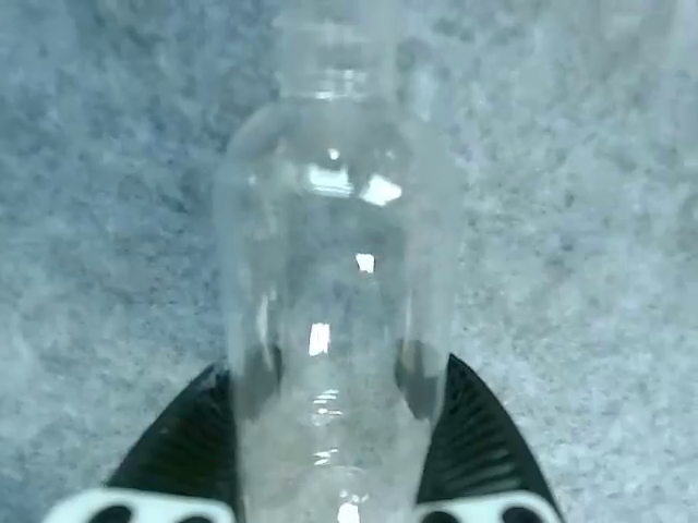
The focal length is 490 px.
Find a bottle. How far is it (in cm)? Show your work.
Position in the image: (335, 195)
Opposite edges: (221, 261), (456, 261)
Apparent size = 456 − 221 = 235 px
Actual size ≈ 5.1 cm
Depth = focal length × actual size / apparent size = 490 × 5.1 / 235 = 10.6 cm
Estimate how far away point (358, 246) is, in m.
0.10
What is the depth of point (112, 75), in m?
0.09
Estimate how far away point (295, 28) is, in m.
0.09
